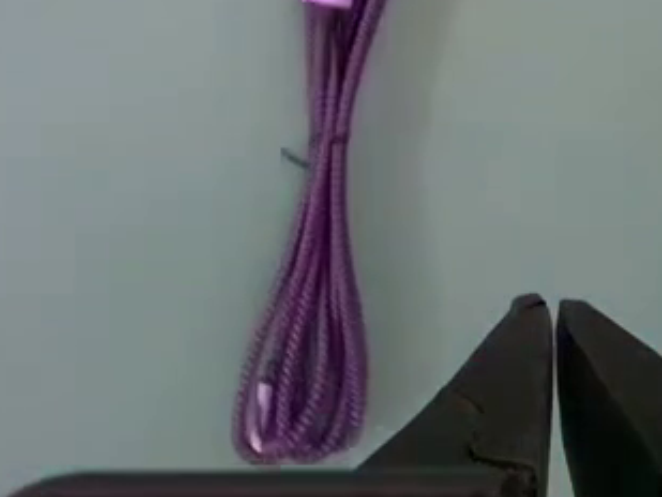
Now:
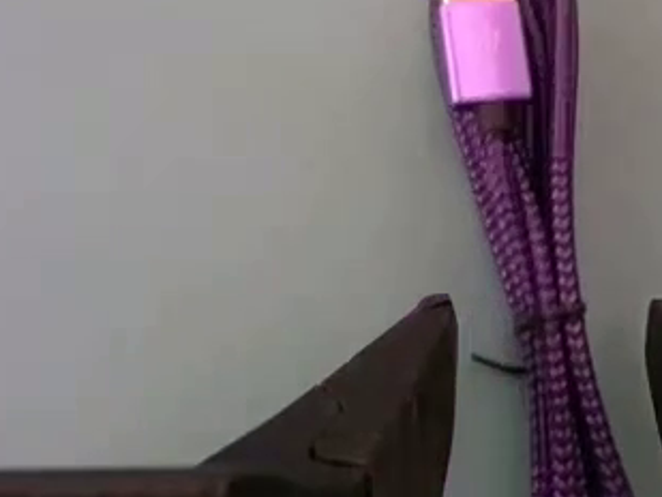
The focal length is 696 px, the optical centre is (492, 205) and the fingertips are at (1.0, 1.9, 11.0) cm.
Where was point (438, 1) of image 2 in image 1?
out of view
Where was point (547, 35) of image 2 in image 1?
out of view
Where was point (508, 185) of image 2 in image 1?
[324, 56]
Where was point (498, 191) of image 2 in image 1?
[317, 58]
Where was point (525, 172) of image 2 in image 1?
[336, 52]
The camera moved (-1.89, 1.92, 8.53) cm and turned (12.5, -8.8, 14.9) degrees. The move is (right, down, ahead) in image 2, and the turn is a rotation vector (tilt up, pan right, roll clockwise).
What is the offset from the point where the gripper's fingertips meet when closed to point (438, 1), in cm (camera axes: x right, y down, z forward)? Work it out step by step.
Match in image 1: out of view, so can't triangulate
Depth ~ 11.5 cm
Right of the camera = (x - centre x) * depth / focal length = (438 - 492) * 11.5 / 696 = -0.9 cm
Down from the camera = (y - centre y) * depth / focal length = (1 - 205) * 11.5 / 696 = -3.4 cm
Offset = (right, down, depth) - fingertips = (-0.9, -3.4, 11.5) - (1.0, 1.9, 11.0) = (-1.9, -5.3, 0.5) cm
If I closed now, would that point be between the fingertips? no
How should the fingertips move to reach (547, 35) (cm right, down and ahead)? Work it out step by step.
Match in image 1: out of view, so can't triangulate
Depth ~ 11.8 cm
Right of the camera = (x - centre x) * depth / focal length = (547 - 492) * 11.8 / 696 = 0.9 cm
Down from the camera = (y - centre y) * depth / focal length = (35 - 205) * 11.8 / 696 = -2.9 cm
Offset = (right, down, depth) - fingertips = (0.9, -2.9, 11.8) - (1.0, 1.9, 11.0) = (-0.1, -4.8, 0.8) cm
If I closed now, would that point be between the fingertips? no
